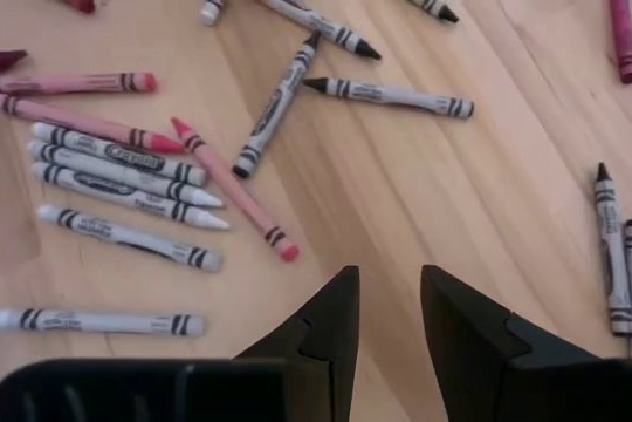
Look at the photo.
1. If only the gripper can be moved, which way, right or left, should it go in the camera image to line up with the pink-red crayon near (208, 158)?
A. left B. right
A.
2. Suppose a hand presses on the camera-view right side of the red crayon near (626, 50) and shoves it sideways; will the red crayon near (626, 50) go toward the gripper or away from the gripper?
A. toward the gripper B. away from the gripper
A.
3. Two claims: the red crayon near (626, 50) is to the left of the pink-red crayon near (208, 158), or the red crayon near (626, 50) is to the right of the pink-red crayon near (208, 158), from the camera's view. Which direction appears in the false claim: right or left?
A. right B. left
B.
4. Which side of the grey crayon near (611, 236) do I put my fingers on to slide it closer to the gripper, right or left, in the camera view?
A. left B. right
B.
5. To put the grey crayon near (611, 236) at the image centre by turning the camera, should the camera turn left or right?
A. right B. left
A.
